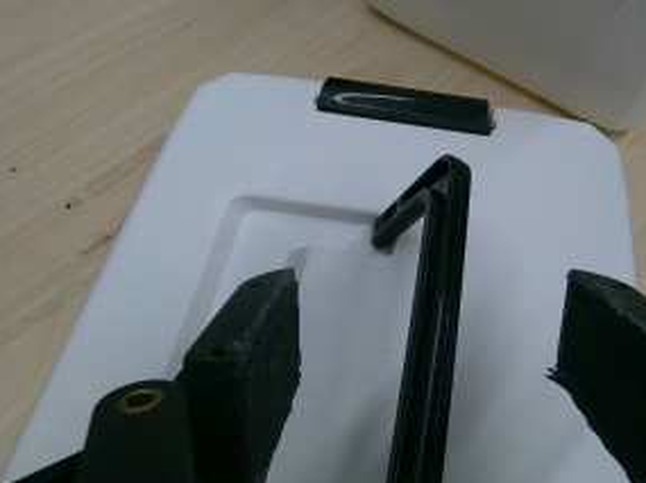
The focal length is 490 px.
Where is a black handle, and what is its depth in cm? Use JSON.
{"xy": [434, 341], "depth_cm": 8.5}
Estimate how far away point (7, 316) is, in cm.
17.8
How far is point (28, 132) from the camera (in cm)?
21.7
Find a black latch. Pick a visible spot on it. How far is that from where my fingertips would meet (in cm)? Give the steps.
Where the fingertips would meet: at (429, 305), depth ~ 11.4 cm
Black latch: at (406, 105), depth ~ 19.5 cm
Ahead = object depth - fingertip depth = 19.5 - 11.4 = 8.1 cm
Right of the fingertips ~ -0.2 cm
Down from the fingertips ~ -7.4 cm
Straight-line distance = sqrt(ahead**2 + right**2 + down**2) = sqrt(8.1**2 + (-0.2)**2 + (-7.4)**2) = 11.0 cm
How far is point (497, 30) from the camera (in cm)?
21.8
